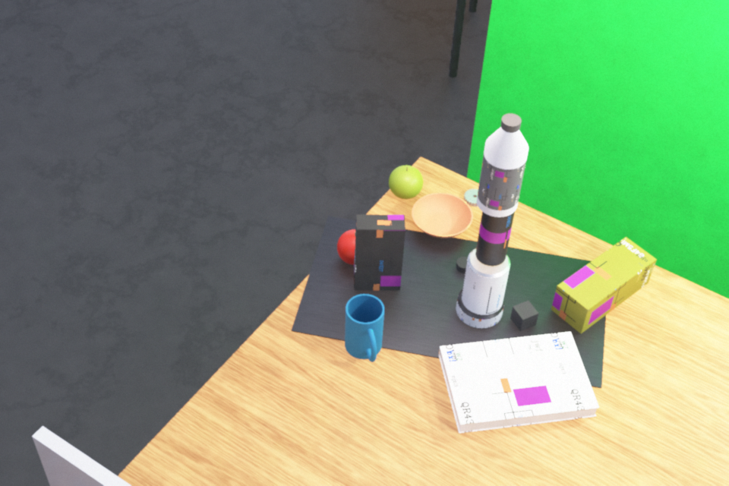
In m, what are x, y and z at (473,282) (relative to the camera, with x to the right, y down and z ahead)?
(0.189, 0.068, 1.816)

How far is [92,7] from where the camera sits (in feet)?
11.832

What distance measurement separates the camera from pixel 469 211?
2.059m

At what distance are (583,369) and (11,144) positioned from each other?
2.007 metres

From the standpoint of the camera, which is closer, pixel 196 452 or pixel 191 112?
pixel 196 452

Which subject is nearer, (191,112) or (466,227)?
(466,227)

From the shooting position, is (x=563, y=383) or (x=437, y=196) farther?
(x=437, y=196)

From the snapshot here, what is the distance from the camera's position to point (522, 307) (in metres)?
1.887

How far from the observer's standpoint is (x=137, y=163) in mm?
3079

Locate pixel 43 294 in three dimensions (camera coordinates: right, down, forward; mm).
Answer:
(-838, 134, 2729)

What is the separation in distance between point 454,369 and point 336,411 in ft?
0.706

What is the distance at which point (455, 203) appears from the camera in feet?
6.841

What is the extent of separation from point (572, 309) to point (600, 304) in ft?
0.161

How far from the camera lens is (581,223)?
8.042ft

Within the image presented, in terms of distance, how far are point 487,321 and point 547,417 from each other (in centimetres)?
21.4

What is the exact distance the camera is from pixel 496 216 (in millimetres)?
1697

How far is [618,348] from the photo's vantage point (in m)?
1.877
